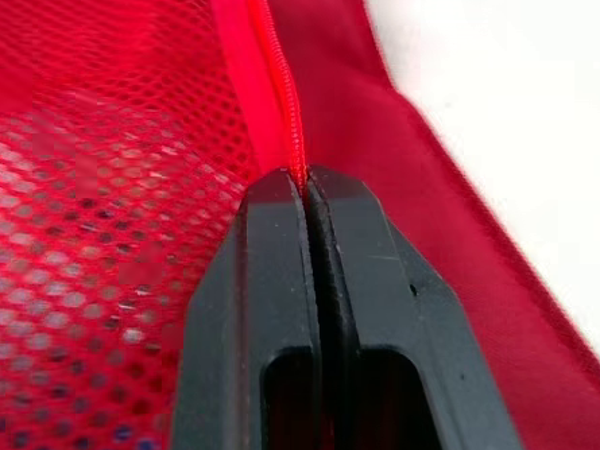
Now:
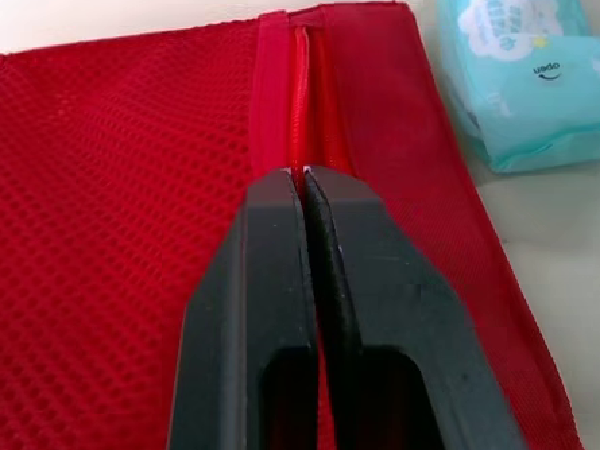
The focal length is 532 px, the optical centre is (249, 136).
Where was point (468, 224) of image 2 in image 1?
out of view
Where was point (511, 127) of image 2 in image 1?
out of view
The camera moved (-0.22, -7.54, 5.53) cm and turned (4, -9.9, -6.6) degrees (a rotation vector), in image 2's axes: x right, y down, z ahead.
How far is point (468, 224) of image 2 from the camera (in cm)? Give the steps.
In image 1: out of view, so can't triangulate
Estimated depth ≈ 13.4 cm
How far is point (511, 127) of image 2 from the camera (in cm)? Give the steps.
In image 1: out of view, so can't triangulate
Estimated depth ≈ 14.0 cm
